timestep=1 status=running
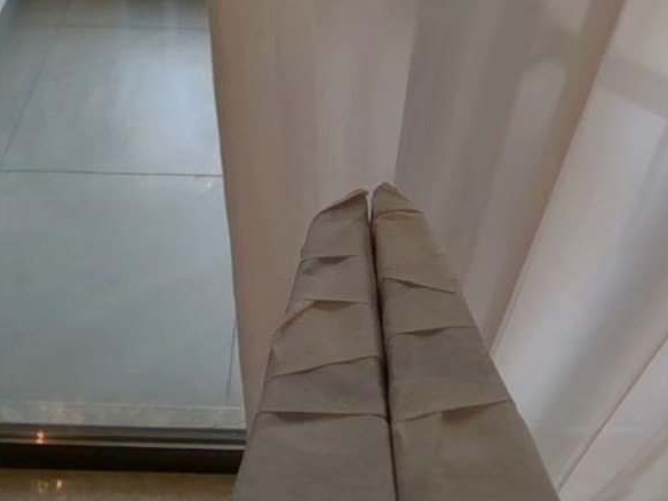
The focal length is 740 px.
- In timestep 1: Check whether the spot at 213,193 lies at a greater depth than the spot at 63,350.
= yes
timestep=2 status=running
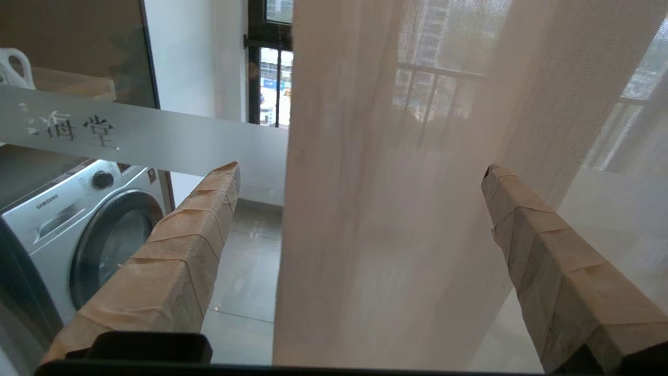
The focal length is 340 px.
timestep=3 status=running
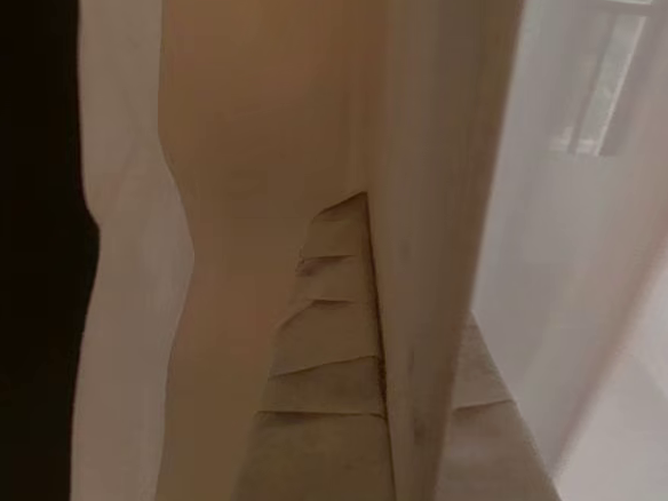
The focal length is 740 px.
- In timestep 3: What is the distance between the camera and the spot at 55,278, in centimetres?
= 36
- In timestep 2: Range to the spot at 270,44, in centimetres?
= 181
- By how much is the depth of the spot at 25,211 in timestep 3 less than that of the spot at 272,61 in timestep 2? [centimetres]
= 151
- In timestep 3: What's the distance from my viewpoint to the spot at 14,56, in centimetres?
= 31
